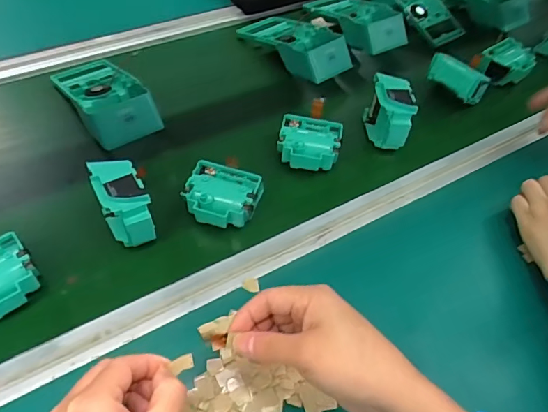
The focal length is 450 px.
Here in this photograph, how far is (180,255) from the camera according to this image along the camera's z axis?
1.558ft

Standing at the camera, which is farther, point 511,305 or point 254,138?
point 254,138

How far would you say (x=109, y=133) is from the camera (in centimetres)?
53.6

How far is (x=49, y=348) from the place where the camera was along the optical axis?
0.409 metres

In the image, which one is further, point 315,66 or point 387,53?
point 387,53

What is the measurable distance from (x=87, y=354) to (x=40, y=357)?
0.144 feet

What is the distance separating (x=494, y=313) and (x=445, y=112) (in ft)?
0.970

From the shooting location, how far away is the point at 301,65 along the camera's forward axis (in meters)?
0.634

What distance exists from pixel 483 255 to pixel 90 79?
0.544 meters

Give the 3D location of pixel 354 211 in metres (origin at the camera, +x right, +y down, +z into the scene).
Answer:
(0.093, 0.007, 0.523)

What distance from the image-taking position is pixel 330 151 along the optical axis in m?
0.531

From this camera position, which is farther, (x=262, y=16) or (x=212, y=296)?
(x=262, y=16)

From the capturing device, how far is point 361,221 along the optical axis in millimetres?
513

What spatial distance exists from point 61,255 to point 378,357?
335 mm

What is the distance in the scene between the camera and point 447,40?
0.738 m

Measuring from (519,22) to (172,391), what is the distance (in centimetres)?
74.7

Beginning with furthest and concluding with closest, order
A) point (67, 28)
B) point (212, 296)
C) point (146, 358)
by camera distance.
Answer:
point (67, 28) → point (212, 296) → point (146, 358)

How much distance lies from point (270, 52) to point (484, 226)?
40.8cm

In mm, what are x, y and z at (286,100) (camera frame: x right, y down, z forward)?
(18, -148, 633)

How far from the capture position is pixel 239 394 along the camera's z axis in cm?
38.2

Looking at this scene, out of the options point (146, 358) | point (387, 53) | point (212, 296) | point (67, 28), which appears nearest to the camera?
point (146, 358)

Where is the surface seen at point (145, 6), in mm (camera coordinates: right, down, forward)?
(-244, -377, 857)

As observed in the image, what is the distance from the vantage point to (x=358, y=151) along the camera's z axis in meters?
0.587
